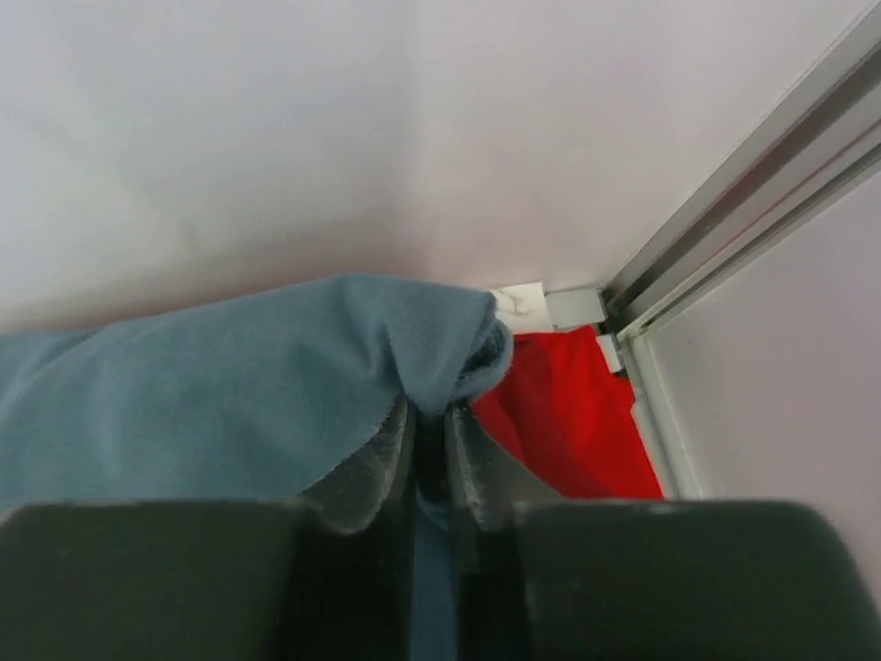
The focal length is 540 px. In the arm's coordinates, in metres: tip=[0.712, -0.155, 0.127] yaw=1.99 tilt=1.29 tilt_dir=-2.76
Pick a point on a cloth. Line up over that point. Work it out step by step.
Cloth: pixel (558, 412)
Going straight down, the gripper lands at: (431, 406)
Error right in the image: about 0.058 m
Error up in the image: about 0.016 m
Image right, in the arm's axes = (cos(yaw), sin(yaw)) = (cos(1.99), sin(1.99)) = (-0.407, 0.913)
Image up, in the arm's axes = (-sin(yaw), cos(yaw)) = (-0.913, -0.407)
Move = error right * image right + error up * image up = 0.058 * (-0.407, 0.913) + 0.016 * (-0.913, -0.407) = (-0.038, 0.046) m
New position = tip + move = (0.712, -0.155) + (-0.038, 0.046) = (0.674, -0.109) m
Length of the move = sqrt((-0.038)^2 + 0.046^2) = 0.060 m
Lined up already (within 0.02 m)? 0.060 >= 0.02, so no
